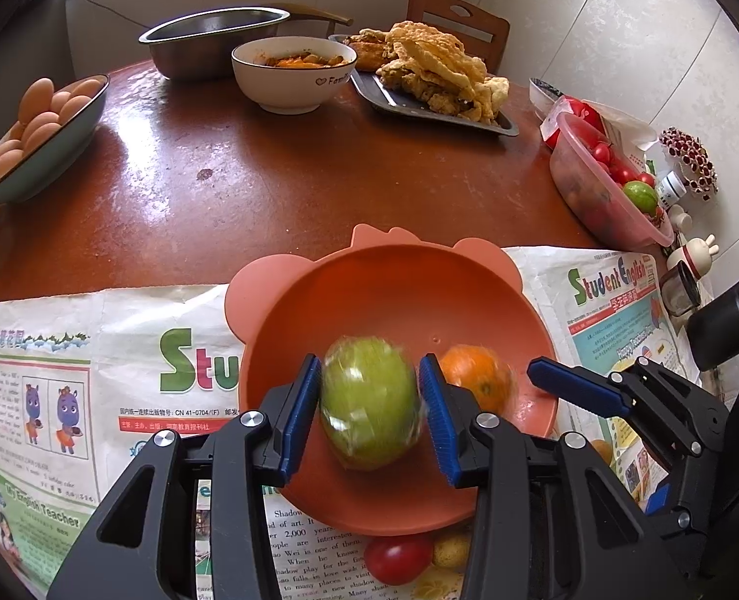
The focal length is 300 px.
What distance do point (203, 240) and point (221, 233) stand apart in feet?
0.037

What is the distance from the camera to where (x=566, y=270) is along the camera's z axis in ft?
0.680

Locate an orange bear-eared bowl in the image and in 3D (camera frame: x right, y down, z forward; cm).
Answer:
(394,283), at (1.3, -0.9, 15.3)

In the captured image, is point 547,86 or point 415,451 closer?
point 415,451

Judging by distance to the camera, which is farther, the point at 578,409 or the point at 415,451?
the point at 578,409

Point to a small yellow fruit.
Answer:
(450, 548)

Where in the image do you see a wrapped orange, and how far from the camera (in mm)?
[477,377], 111 mm

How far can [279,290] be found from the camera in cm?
12.2

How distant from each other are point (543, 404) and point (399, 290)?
0.325ft

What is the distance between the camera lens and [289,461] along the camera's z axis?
0.069 meters

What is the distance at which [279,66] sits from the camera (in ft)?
0.684

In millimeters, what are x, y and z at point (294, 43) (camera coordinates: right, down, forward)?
(-77, -260, 217)

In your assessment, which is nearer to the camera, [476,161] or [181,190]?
[181,190]

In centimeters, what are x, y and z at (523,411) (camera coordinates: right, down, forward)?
(8.0, 5.9, 13.5)

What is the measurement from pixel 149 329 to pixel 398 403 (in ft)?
0.399

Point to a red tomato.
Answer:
(398, 555)

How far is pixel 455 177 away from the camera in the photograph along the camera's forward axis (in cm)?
23.3

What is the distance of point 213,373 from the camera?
0.396 ft

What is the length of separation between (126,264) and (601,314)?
352mm

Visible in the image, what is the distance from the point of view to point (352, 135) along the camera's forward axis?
0.748 ft

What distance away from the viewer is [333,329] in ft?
0.455

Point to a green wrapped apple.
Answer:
(370,400)
